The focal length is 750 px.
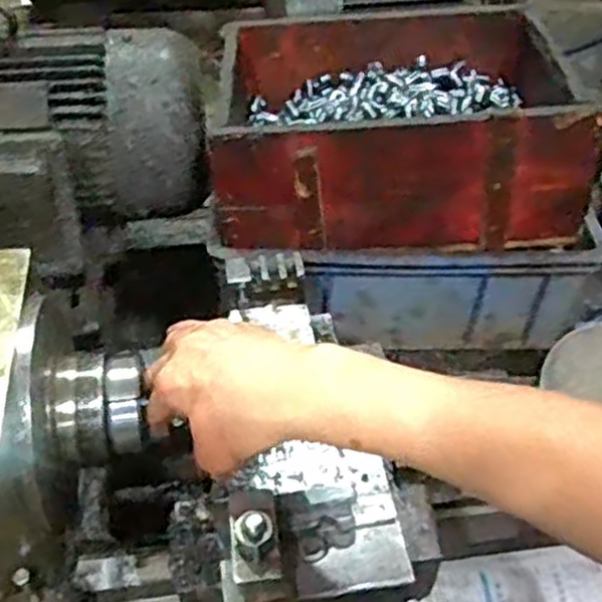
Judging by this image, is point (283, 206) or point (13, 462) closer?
point (13, 462)

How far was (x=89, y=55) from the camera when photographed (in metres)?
0.691

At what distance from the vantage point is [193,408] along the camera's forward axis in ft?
1.363

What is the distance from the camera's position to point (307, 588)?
44.4 centimetres

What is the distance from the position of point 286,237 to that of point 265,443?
34.9 centimetres

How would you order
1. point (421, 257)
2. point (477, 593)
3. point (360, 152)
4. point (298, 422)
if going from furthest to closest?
point (421, 257) > point (360, 152) > point (477, 593) > point (298, 422)

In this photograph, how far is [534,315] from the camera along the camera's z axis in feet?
2.622

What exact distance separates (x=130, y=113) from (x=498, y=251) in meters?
0.379

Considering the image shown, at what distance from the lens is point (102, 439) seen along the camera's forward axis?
0.469 m

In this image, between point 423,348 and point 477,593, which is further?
point 423,348

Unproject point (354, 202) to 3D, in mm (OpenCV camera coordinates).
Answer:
(50, -93, 702)

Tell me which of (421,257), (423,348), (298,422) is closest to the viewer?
(298,422)

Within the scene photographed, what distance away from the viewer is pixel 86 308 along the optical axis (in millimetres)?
752

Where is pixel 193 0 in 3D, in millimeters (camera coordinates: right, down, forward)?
(-176, -493, 1206)

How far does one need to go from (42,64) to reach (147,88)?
99mm

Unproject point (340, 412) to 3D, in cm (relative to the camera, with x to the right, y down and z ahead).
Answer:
(2.0, 5.6, 37.7)

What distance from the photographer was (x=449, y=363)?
0.828 metres

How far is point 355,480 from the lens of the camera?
0.487m

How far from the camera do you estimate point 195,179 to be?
2.378ft

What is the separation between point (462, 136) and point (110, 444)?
0.395 metres

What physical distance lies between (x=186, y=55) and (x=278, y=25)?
13.9cm

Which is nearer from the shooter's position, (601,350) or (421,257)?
(601,350)

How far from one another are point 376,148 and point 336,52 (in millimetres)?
228
